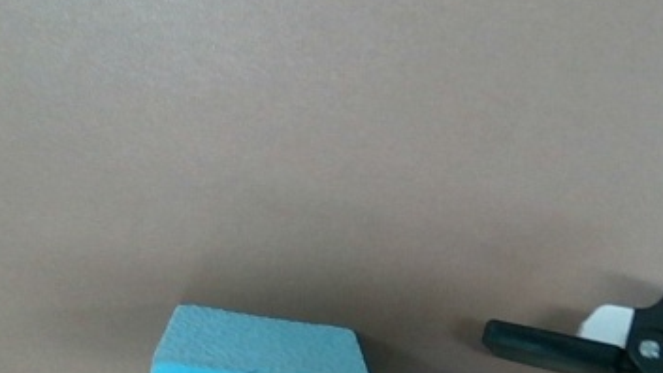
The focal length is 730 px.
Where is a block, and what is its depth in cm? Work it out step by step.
Pixel: (215, 351)
Edges: (158, 348), (361, 354)
Size in the image = sqrt((361 - 158)**2 + (354 - 348)**2) = 203 px
Physical size ~ 5.8 cm
Distance = focal length * physical size / size in the image = 730 * 5.8 / 203 = 20.9 cm
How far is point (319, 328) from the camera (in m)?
0.233
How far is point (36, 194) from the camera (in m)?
0.232
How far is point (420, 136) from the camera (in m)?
0.232
